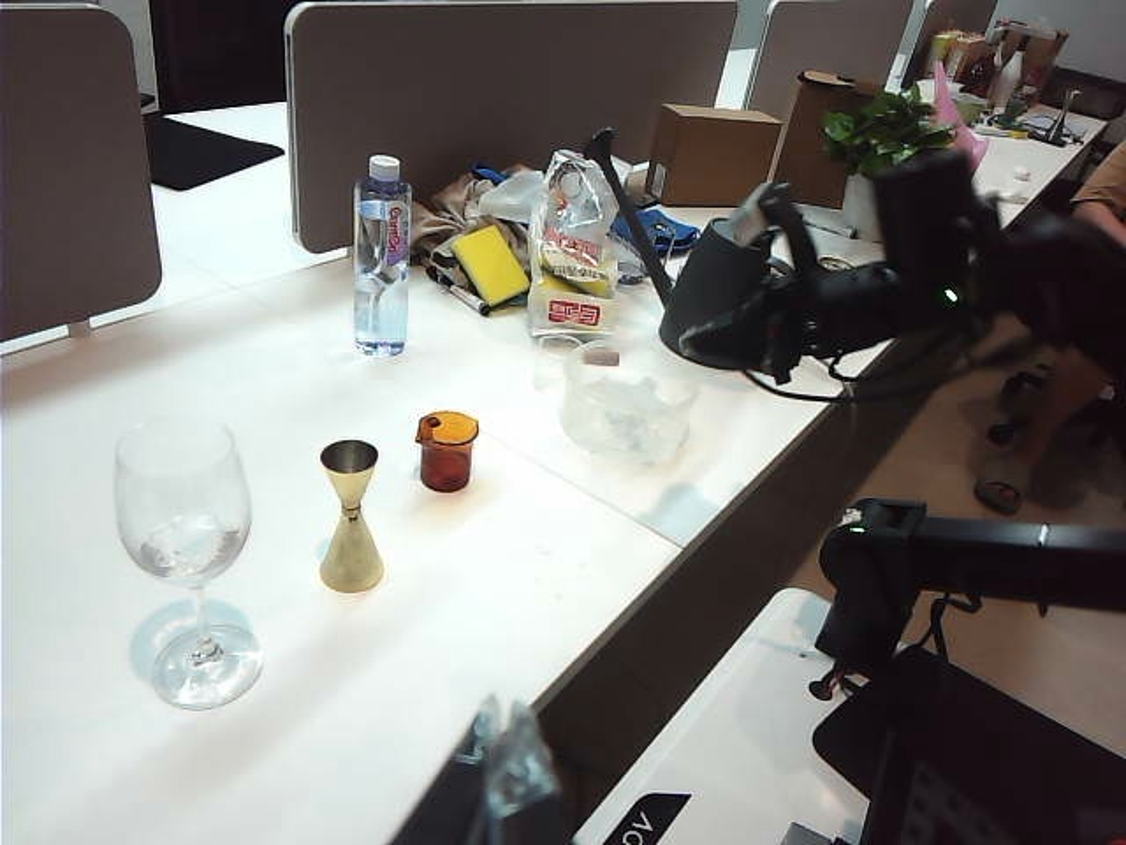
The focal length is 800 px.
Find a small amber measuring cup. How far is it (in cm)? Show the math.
Pixel: (447, 432)
Edges: (436, 490), (451, 411)
Size in pixels = √((451 − 436)² + (490 − 411)²) = 80 px
Physical size ≈ 8.0 cm
Depth = focal length × physical size ÷ size in pixels = 800 × 8.0 ÷ 80 = 80.0 cm
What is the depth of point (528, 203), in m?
1.15
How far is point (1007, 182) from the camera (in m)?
2.20
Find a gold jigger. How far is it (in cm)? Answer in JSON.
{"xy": [349, 567], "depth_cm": 66.4}
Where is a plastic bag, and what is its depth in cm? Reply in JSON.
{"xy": [572, 254], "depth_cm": 109.8}
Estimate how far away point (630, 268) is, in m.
1.29
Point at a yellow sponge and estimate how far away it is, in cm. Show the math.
Pixel: (489, 264)
Edges: (471, 232), (511, 298)
Size in pixels = √((511 − 471)² + (298 − 232)²) = 77 px
Physical size ≈ 10.8 cm
Depth = focal length × physical size ÷ size in pixels = 800 × 10.8 ÷ 77 = 112.2 cm
